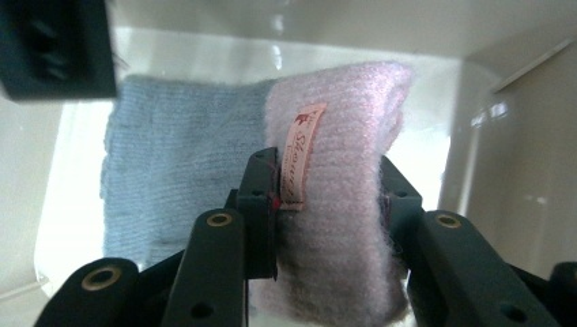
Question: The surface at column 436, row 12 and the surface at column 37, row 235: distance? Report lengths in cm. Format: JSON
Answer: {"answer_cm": 24.3}

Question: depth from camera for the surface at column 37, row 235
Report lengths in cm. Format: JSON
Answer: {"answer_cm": 18.1}

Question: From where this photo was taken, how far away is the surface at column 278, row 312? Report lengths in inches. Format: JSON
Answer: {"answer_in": 3.7}

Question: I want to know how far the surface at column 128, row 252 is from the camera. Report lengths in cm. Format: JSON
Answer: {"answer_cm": 13.9}

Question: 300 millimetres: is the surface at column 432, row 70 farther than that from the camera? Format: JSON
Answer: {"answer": false}

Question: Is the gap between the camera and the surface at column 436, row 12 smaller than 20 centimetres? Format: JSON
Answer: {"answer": true}

